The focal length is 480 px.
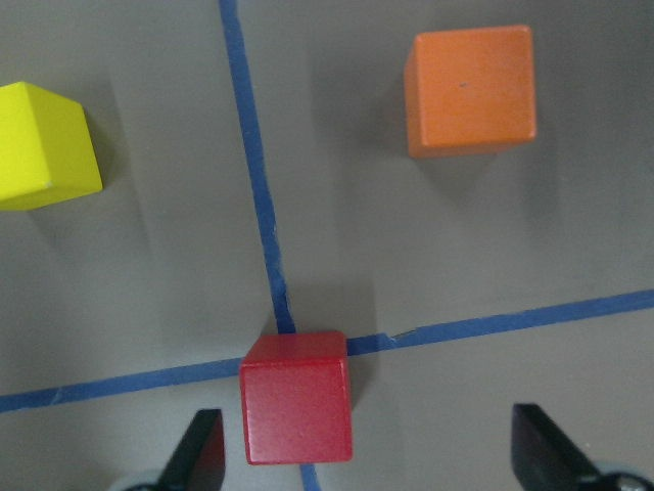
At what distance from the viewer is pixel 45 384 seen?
0.27 meters

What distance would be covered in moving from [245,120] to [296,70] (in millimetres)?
38

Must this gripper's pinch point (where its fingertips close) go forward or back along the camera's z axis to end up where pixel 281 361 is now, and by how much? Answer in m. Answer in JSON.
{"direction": "forward", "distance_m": 0.057}

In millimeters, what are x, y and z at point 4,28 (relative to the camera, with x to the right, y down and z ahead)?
(-176, -118, 256)

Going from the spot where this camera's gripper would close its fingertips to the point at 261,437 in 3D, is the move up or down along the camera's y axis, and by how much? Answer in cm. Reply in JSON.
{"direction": "down", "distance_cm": 3.0}

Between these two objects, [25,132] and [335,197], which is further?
[335,197]

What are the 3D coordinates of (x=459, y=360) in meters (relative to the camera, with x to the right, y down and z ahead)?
(0.071, 0.063, 0.261)

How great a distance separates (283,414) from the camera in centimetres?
21.7

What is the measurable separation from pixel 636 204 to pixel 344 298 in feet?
0.53

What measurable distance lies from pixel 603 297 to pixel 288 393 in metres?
0.17

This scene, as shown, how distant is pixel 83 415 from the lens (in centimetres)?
27.3

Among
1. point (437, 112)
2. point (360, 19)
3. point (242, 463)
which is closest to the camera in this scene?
point (437, 112)

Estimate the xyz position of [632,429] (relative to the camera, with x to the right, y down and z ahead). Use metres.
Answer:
(0.167, 0.101, 0.260)

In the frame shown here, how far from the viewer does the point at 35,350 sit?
27.1 centimetres

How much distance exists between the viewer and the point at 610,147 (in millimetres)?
249

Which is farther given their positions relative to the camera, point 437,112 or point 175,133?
point 175,133

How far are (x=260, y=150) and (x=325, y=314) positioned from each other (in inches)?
3.78

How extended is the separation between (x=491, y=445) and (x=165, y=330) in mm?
193

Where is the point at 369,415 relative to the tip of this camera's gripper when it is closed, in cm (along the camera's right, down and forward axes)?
(1.1, 3.8, 10.6)

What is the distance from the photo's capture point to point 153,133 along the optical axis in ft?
0.84

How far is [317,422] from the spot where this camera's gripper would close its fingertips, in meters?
0.06

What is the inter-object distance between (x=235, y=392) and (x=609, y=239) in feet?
0.72

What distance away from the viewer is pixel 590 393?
0.851 ft

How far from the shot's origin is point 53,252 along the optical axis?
26.5cm

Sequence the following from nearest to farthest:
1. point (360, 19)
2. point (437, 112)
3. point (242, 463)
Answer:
point (437, 112)
point (360, 19)
point (242, 463)

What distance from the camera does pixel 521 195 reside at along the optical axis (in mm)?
253

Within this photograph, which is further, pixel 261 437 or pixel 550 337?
pixel 550 337
